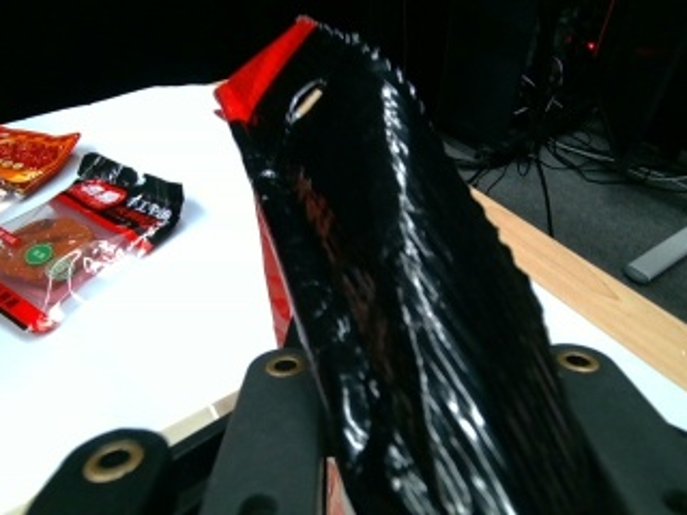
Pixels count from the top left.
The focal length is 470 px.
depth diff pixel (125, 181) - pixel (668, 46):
-85.1 centimeters
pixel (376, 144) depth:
7.2 centimeters
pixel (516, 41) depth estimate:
139.0 centimeters
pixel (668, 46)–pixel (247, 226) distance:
143.1 centimeters
